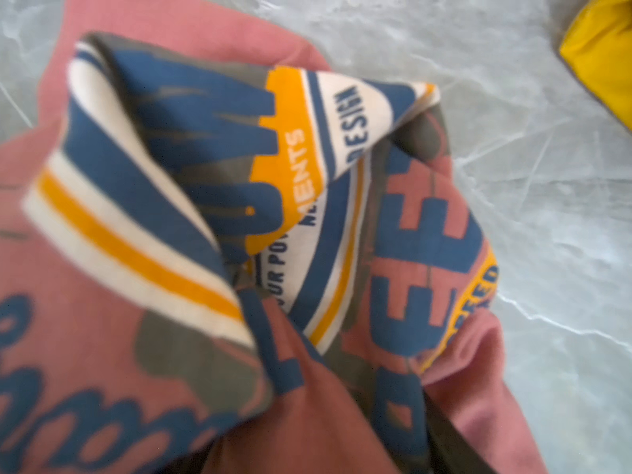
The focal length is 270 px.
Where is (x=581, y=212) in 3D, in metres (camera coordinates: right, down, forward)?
(0.100, -0.009, 0.102)

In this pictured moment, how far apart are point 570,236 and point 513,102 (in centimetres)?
5.3

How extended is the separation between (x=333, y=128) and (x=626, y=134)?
0.119 metres

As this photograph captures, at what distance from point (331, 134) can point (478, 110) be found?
0.078 m

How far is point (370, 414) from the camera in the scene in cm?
6.5

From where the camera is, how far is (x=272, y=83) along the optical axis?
0.213 feet

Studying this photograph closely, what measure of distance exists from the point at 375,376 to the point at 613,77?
0.136 metres

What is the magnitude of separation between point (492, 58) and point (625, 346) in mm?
112

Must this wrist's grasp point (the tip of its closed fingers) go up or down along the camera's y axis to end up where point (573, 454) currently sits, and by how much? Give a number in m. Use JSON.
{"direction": "down", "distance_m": 0.023}

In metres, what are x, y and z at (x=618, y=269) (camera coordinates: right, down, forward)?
(0.111, 0.011, 0.099)

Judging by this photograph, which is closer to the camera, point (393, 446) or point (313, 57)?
point (393, 446)

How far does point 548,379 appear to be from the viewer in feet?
0.326

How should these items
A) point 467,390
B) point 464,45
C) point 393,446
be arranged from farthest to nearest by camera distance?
1. point 464,45
2. point 467,390
3. point 393,446

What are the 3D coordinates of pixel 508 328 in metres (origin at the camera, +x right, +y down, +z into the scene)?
(0.072, 0.032, 0.102)

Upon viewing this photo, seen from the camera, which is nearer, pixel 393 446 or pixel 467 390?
pixel 393 446

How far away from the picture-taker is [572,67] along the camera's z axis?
0.104 m

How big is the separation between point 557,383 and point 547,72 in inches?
4.38

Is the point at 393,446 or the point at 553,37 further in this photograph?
the point at 553,37

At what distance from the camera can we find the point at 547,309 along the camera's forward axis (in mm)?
101

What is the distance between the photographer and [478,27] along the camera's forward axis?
0.109 m

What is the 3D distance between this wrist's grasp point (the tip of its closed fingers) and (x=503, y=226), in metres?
0.092

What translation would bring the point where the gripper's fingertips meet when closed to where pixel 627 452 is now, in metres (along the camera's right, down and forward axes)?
(0.112, 0.021, 0.001)

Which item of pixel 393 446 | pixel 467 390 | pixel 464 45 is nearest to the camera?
pixel 393 446

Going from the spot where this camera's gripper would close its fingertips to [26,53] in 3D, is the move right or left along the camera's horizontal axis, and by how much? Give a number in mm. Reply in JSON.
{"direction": "left", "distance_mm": 141}

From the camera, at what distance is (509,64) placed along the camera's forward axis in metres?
0.107

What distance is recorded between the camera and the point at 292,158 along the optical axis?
0.066 metres

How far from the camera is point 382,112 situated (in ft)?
0.215
